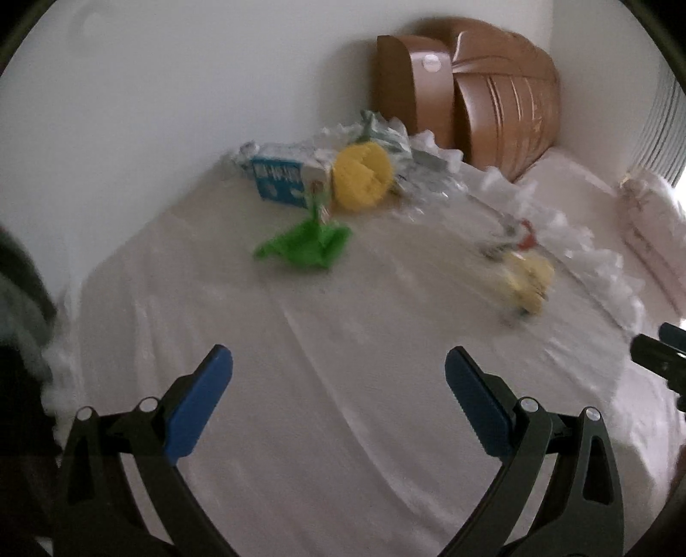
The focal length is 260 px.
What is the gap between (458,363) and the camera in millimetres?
96

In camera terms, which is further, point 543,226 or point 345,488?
point 543,226

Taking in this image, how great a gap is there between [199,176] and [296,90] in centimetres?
21.1

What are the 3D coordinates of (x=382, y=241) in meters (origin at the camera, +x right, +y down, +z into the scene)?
(0.046, -0.040, 0.278)

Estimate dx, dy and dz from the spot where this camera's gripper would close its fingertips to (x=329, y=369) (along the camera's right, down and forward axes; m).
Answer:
(-0.007, 0.038, 0.074)

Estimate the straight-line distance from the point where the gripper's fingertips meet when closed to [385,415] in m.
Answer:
0.092

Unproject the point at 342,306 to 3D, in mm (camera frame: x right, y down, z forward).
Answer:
(4, 25, 237)

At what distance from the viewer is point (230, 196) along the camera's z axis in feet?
1.141

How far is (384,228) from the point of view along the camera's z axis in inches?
11.38

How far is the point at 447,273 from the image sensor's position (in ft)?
0.813

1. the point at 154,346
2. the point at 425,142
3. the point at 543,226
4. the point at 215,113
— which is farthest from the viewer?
the point at 425,142

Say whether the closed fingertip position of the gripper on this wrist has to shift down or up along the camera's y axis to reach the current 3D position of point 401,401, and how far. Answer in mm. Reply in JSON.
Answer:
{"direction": "down", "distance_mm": 60}

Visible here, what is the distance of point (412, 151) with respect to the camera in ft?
1.159

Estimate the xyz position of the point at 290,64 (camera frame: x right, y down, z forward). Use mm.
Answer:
(-77, -339, 311)

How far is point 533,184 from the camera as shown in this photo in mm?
813

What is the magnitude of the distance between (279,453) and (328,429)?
0.142 ft

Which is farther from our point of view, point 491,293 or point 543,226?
point 543,226

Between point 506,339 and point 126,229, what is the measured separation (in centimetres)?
51.7

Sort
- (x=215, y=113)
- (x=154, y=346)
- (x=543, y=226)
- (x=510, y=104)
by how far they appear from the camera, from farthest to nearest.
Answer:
(x=510, y=104), (x=215, y=113), (x=543, y=226), (x=154, y=346)

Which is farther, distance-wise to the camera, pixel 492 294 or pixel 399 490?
pixel 492 294

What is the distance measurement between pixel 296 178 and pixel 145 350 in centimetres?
25.8

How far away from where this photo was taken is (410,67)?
321mm

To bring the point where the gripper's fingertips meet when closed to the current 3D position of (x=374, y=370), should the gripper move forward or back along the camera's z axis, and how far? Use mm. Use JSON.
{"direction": "forward", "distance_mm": 71}

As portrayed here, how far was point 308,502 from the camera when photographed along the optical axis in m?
0.141

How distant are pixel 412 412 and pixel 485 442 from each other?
0.389 feet

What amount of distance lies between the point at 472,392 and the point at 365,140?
0.332 metres

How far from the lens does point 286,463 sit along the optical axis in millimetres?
161
